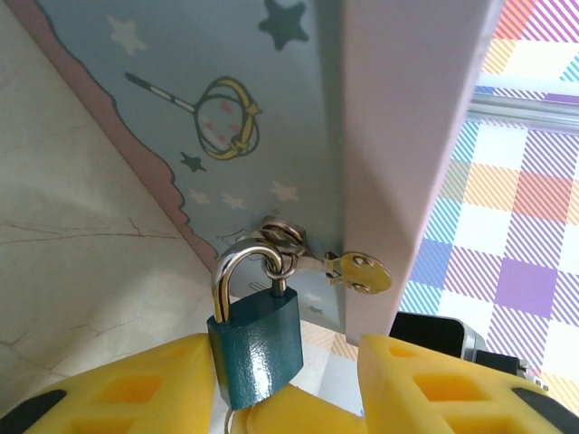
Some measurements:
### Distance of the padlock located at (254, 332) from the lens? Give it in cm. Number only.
8.7

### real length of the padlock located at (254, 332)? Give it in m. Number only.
0.042

